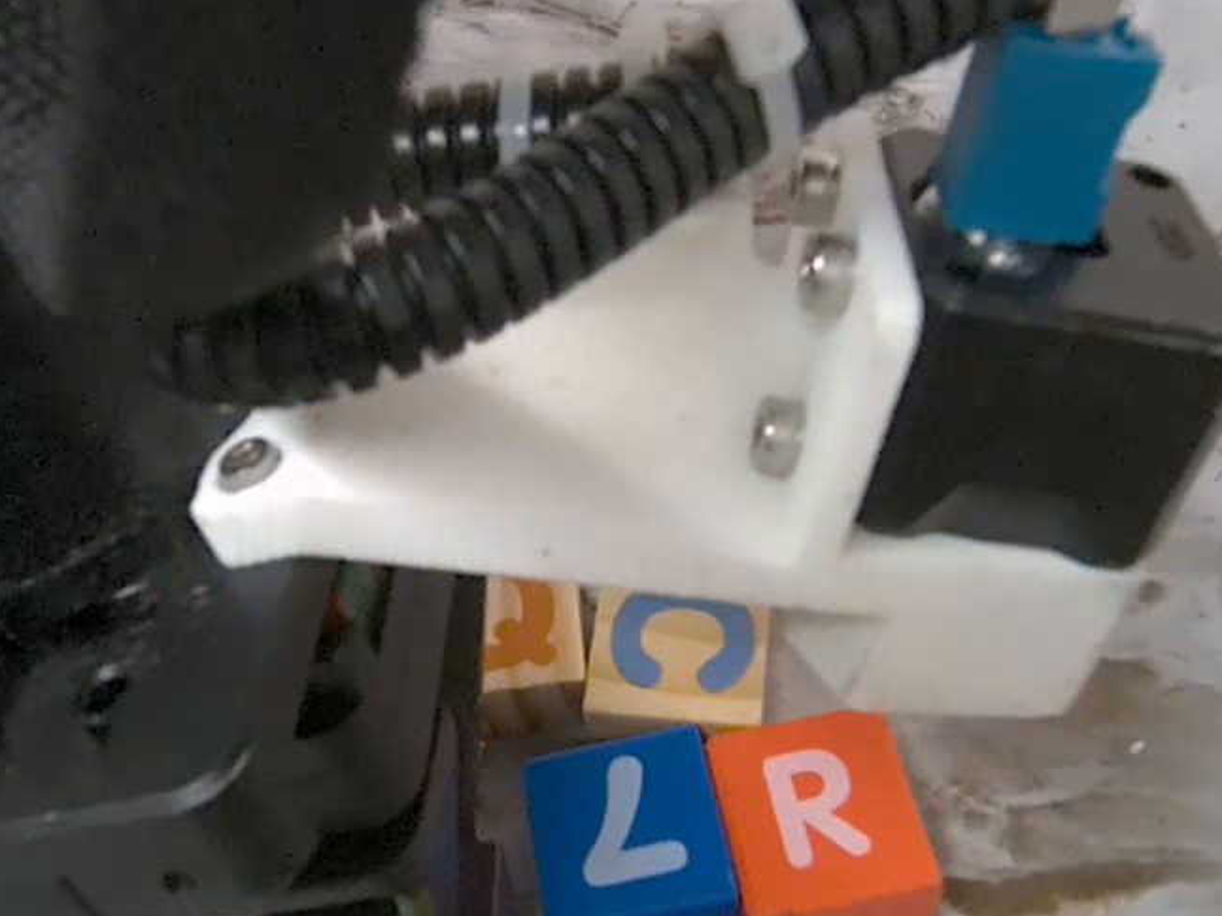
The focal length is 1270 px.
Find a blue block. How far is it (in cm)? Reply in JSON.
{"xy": [627, 813], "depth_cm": 19.9}
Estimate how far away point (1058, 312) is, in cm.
10.3
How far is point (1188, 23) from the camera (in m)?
0.314
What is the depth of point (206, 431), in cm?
11.8
